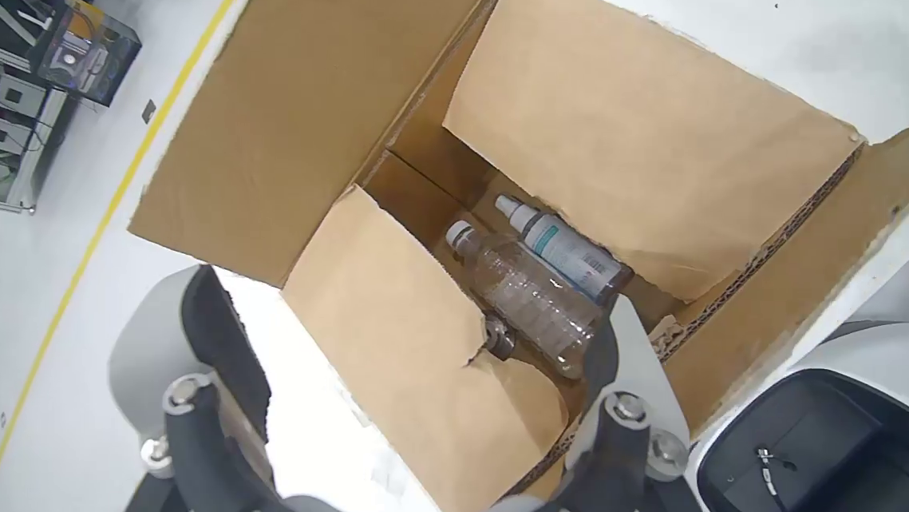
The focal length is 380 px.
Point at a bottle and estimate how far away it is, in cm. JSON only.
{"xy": [586, 265], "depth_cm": 34.3}
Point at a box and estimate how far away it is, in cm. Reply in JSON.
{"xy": [313, 168], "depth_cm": 31.3}
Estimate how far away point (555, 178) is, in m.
0.280
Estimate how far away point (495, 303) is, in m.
0.392
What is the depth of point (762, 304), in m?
0.184
